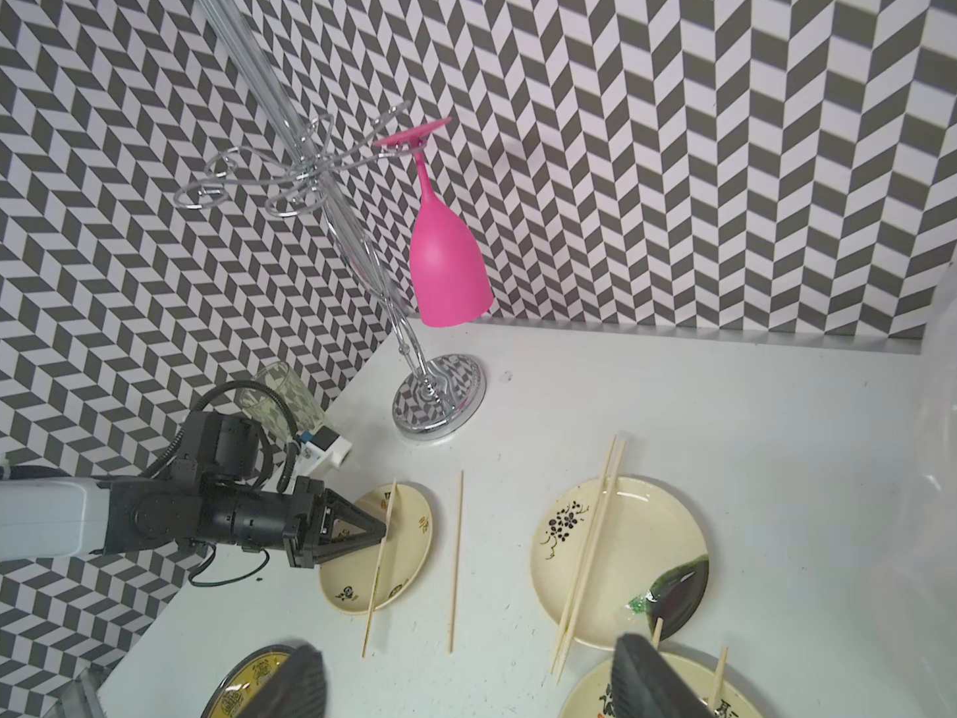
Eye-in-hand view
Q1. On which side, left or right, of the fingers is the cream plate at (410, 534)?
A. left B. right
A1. A

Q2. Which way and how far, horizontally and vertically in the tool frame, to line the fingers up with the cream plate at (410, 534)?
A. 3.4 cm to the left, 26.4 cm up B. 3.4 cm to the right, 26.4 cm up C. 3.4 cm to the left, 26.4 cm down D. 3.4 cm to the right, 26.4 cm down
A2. C

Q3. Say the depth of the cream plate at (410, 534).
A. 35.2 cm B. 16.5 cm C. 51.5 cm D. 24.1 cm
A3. C

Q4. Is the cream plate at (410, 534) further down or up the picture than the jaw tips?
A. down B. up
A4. B

